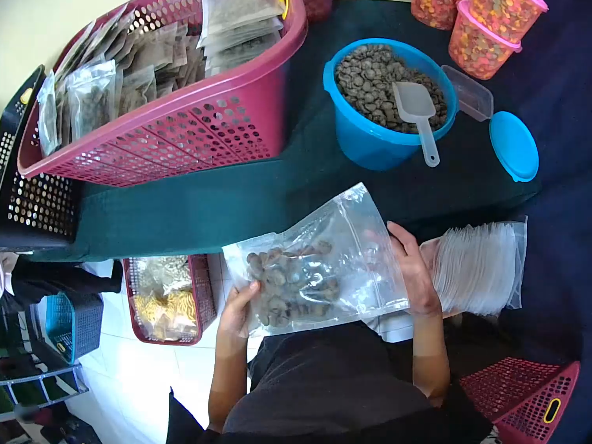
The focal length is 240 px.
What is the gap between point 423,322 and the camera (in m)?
0.277

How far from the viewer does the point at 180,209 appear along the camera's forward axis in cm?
49.1

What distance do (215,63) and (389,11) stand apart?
0.692 m

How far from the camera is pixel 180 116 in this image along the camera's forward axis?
0.776 ft

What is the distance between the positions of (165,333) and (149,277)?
291 mm

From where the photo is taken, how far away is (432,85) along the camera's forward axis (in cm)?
31.1

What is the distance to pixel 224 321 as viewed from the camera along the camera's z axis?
298mm

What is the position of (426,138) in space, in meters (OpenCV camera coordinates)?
(0.169, -0.106, 0.264)

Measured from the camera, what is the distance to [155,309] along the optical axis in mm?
906

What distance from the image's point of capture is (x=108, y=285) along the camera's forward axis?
1.281m

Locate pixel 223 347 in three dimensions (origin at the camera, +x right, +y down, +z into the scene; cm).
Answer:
(-10.4, 18.2, 30.5)

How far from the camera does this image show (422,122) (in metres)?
0.270

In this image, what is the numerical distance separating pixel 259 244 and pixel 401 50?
403 millimetres

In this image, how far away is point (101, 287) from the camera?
1261 millimetres

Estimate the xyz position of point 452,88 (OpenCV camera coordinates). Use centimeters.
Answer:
(25.3, -21.0, 28.0)
